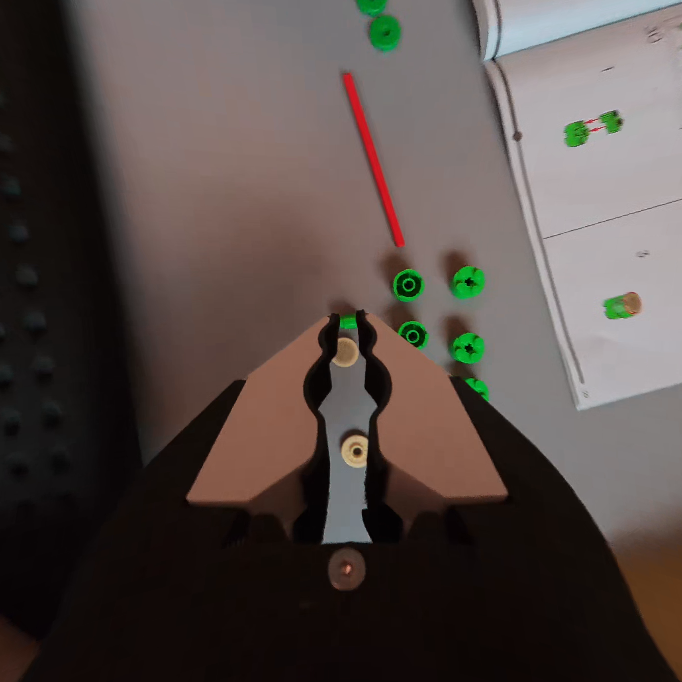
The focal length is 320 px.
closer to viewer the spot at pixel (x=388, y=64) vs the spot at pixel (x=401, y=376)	The spot at pixel (x=401, y=376).
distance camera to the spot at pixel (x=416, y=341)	166 mm.
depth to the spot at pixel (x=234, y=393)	92 mm.
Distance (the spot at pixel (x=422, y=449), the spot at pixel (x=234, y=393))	53 mm.
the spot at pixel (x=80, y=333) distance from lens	164 mm.
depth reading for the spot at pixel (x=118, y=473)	165 mm.
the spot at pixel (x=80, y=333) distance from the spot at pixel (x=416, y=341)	168 mm.
